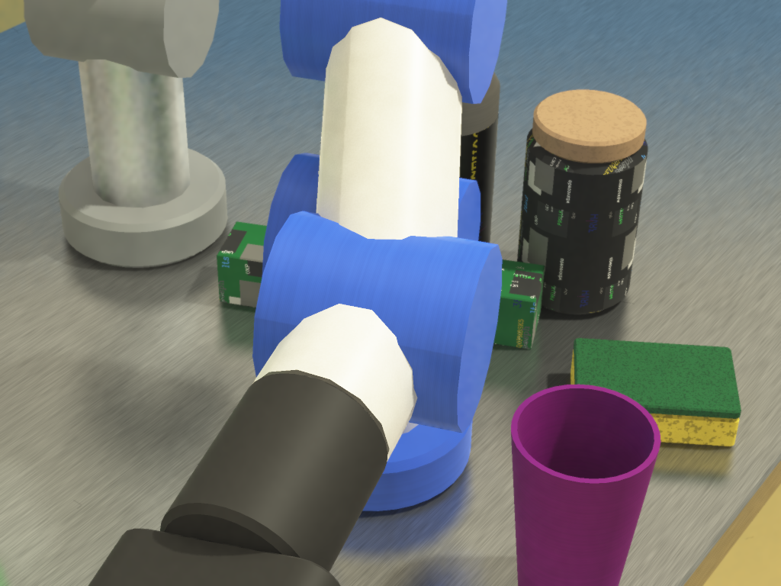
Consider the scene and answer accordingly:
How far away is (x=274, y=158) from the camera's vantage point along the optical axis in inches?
43.68

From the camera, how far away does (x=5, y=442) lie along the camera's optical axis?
849 millimetres

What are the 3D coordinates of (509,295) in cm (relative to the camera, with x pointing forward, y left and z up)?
(90.9, -7.3, -0.2)

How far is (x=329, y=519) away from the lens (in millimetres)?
573

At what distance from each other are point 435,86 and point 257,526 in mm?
235

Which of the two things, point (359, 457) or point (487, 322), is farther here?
point (487, 322)

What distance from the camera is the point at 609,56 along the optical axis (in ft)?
4.112

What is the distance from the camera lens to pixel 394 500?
80.1 centimetres

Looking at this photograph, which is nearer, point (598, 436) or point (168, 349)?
point (598, 436)

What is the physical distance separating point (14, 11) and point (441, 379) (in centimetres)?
239.3

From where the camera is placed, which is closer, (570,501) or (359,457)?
(359,457)

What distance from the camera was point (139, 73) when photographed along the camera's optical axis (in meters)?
0.932

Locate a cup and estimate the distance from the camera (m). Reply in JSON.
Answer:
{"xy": [575, 510], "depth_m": 0.685}

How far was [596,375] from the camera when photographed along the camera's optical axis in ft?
2.830

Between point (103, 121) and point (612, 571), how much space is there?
44.6 cm

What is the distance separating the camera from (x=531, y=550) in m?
0.720

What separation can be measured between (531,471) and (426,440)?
127 millimetres

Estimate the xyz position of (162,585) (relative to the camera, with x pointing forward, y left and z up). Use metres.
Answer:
(0.552, 0.085, -0.109)
